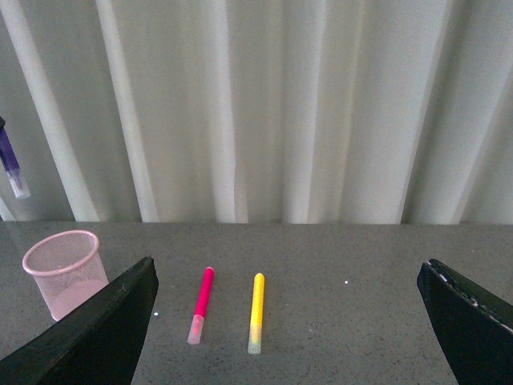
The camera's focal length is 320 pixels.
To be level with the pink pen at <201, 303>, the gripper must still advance 0.241 metres.
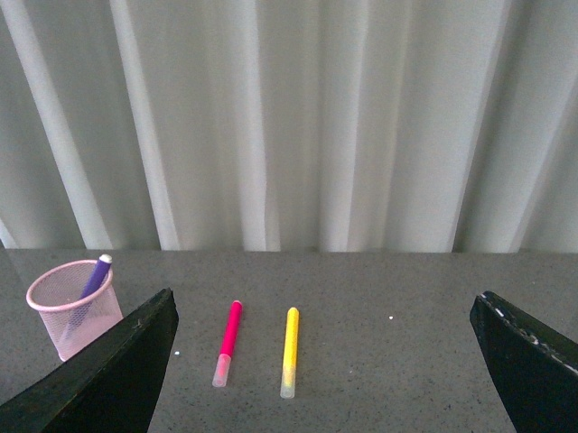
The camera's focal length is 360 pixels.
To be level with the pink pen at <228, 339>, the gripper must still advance 0.244 metres.
